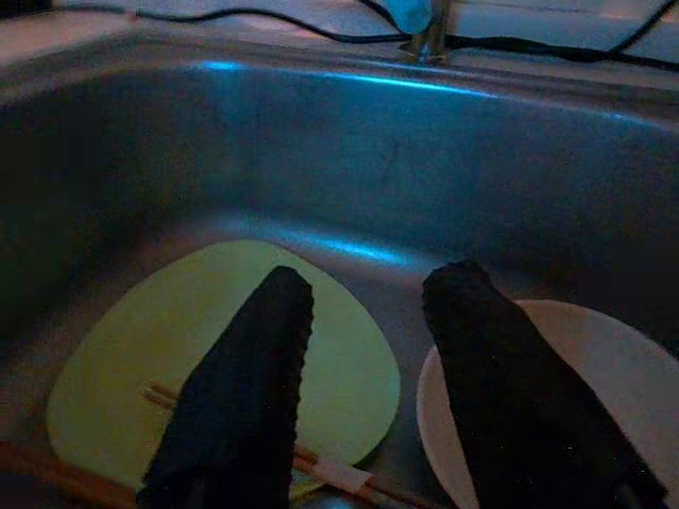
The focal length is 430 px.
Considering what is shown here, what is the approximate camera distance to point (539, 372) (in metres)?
0.063

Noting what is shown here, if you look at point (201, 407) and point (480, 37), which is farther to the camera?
point (480, 37)

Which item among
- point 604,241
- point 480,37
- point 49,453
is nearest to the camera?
point 49,453

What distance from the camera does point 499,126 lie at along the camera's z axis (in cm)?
31.3

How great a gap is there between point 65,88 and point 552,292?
403mm

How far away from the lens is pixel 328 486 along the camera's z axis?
24.8cm

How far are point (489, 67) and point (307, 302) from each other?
325mm

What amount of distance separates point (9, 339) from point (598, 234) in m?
0.420

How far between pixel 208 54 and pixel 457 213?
250 millimetres

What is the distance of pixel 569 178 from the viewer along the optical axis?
30.9cm

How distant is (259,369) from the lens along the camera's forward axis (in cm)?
6.6

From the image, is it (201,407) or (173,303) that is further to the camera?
(173,303)

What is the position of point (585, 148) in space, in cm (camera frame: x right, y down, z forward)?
(17.5, -7.1, 29.8)

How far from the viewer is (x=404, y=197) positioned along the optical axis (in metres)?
0.363

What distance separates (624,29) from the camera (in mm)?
334

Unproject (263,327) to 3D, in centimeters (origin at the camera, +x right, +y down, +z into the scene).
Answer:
(-1.3, 1.4, 7.5)

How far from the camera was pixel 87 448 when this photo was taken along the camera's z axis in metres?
0.252

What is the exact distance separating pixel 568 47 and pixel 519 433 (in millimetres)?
383

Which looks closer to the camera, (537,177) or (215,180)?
(537,177)

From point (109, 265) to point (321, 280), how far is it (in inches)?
6.99

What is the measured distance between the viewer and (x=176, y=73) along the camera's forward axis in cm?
34.2

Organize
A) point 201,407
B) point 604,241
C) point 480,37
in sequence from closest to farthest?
point 201,407
point 604,241
point 480,37

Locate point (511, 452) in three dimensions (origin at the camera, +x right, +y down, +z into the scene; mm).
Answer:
(26, 31, 64)
